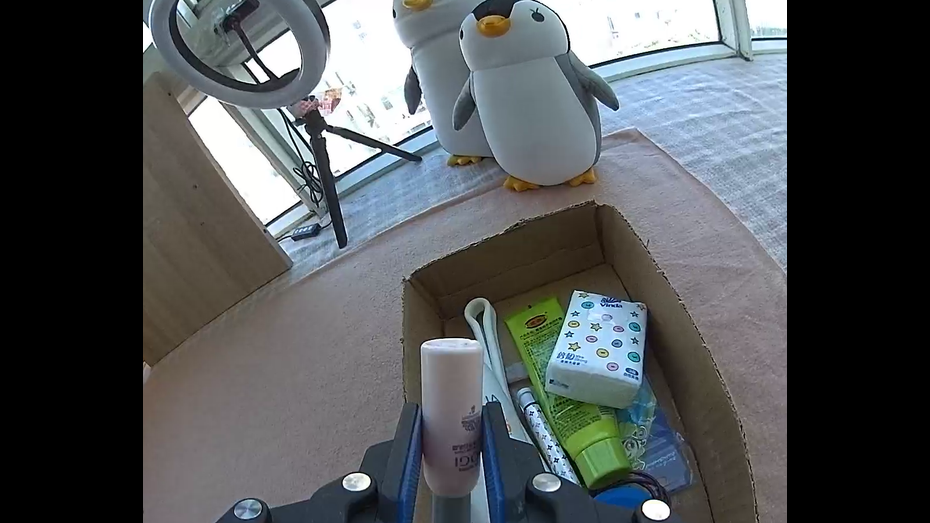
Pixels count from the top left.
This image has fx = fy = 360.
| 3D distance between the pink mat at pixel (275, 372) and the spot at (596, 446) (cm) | 37.3 |
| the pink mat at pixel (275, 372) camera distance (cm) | 37.8 |
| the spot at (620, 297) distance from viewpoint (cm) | 25.9 |
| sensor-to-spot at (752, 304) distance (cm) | 21.0 |
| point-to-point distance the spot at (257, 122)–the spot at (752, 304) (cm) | 65.6 |
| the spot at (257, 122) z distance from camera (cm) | 47.3 |
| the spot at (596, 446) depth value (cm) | 16.6 |
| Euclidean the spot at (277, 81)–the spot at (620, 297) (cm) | 45.5 |
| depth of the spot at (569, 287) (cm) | 28.7 |
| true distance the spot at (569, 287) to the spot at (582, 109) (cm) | 17.9 |
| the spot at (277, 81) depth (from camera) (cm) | 37.3 |
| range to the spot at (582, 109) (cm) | 32.0 |
